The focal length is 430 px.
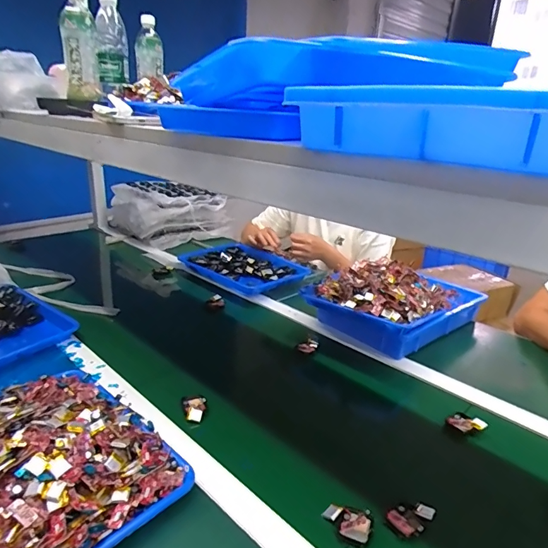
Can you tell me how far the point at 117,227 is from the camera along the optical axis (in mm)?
1485

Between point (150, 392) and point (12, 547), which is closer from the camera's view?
point (12, 547)

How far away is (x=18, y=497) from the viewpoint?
43.8 cm

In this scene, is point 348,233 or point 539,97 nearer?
point 539,97

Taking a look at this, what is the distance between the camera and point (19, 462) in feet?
1.522

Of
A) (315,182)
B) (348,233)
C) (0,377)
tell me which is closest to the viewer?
(315,182)

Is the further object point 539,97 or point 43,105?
point 43,105

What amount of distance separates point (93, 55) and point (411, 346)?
79.5 cm

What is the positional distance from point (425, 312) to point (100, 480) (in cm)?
61.8

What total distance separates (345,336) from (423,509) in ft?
1.398

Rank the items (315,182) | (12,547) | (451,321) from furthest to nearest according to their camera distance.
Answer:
(451,321) → (12,547) → (315,182)

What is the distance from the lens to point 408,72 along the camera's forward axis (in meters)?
0.410

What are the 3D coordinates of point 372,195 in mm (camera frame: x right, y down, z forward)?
(72, -58, 312)

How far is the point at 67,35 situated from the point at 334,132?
66.0 cm

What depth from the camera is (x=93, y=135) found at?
605mm

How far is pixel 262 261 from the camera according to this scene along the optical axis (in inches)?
47.04

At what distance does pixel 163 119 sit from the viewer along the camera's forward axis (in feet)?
1.443

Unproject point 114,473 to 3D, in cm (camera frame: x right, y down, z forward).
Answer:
(-18.5, 23.1, 49.1)

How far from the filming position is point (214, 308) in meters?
0.989

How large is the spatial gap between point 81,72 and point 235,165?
0.520 metres

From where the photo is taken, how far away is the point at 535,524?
2.905ft

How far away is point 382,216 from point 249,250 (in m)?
0.969

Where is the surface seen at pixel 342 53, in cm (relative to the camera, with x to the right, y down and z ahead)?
(5.8, -18.6, 36.1)
